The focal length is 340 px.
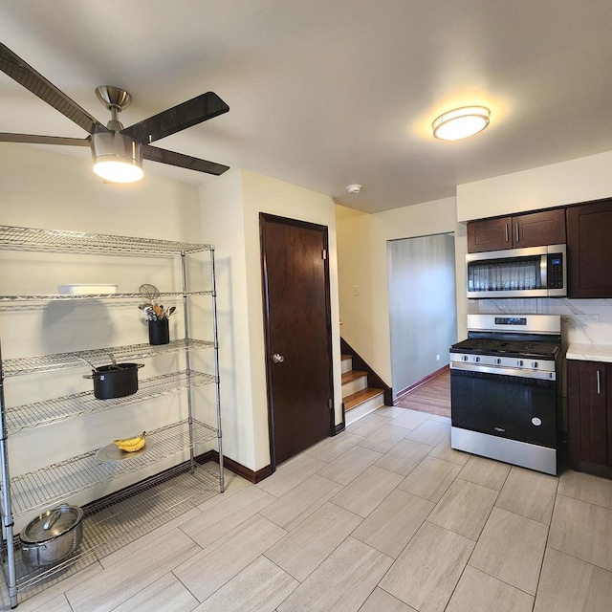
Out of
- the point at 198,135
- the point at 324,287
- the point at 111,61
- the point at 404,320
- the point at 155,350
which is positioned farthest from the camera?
the point at 404,320

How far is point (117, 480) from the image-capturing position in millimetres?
2508

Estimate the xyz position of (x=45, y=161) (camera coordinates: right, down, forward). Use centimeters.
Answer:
(-168, -94, 216)

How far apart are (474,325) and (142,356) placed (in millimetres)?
2980

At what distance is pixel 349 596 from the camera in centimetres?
164

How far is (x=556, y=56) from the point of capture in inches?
57.3

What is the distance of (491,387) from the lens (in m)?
2.77

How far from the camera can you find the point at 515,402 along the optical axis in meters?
2.67

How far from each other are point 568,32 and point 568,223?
1806mm

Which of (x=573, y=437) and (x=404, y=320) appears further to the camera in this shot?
(x=404, y=320)

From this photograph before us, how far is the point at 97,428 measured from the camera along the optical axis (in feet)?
7.84

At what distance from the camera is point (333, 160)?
249 centimetres

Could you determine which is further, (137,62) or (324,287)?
(324,287)

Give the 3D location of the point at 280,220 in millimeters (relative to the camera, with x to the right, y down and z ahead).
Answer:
(-219, -741, 2900)

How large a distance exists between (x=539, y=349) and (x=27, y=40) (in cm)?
349

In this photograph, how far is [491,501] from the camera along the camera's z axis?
2.30 meters

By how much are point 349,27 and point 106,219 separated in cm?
205

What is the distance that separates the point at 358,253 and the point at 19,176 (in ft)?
11.3

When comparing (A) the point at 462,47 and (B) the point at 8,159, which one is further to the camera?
(B) the point at 8,159

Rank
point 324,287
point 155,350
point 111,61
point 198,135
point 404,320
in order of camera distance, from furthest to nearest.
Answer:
point 404,320 > point 324,287 > point 155,350 > point 198,135 > point 111,61

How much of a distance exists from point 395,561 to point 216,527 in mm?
1118

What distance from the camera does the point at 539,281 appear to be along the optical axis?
9.18 feet

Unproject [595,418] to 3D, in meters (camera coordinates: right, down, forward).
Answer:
(2.16, 0.84, 2.50)
